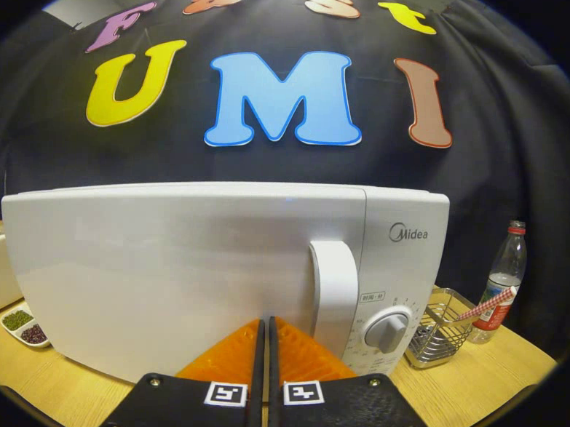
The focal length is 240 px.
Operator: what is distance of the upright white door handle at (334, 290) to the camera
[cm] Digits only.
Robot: 11.3
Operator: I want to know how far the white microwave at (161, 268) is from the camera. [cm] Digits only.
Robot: 12.5
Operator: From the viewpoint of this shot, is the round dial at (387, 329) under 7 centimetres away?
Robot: no
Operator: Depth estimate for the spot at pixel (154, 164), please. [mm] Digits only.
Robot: 469
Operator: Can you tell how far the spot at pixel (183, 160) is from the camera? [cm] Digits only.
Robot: 47.1
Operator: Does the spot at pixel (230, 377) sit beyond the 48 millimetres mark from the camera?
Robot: yes
